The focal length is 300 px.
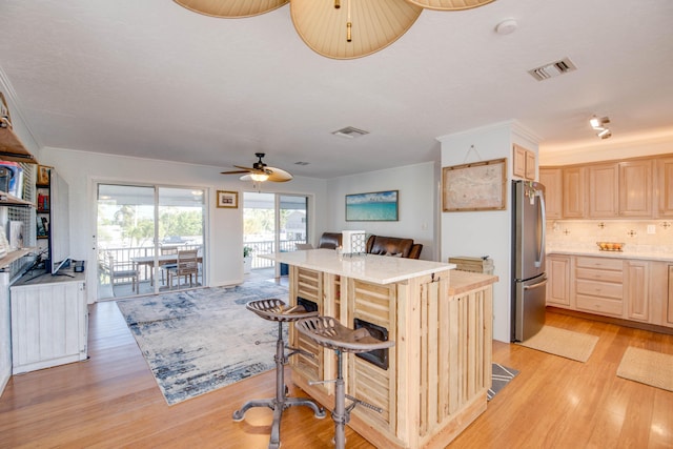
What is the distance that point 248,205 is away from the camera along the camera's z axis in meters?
7.41

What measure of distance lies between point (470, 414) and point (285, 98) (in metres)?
2.97

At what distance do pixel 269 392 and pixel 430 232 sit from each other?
4.20 meters

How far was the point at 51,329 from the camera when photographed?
290 cm

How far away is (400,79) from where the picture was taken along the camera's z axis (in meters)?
2.39

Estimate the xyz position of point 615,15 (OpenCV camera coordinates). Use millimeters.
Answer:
(1541, -1155, 1662)

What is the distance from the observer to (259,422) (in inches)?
83.8

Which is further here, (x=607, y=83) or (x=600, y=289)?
(x=600, y=289)

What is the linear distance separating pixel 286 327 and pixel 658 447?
3329 mm

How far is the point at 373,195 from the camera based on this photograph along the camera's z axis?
6.78 metres

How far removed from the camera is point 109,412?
223 centimetres

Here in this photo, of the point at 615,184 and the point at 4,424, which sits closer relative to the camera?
the point at 4,424

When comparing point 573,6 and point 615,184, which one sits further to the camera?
point 615,184

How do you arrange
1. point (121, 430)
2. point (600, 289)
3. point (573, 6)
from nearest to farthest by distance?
point (573, 6), point (121, 430), point (600, 289)

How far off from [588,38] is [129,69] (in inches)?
124

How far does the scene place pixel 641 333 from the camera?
3.78 m

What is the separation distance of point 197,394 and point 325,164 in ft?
14.7

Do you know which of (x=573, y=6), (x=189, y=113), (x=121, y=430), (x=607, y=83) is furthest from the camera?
(x=189, y=113)

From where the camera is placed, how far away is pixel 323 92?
2.66 meters

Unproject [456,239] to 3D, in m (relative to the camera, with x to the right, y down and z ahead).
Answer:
(1.57, 0.19, 3.92)

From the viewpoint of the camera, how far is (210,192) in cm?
616

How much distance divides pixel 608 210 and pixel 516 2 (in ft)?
13.6

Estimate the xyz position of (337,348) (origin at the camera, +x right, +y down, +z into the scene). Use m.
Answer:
(0.00, 0.60, 1.45)
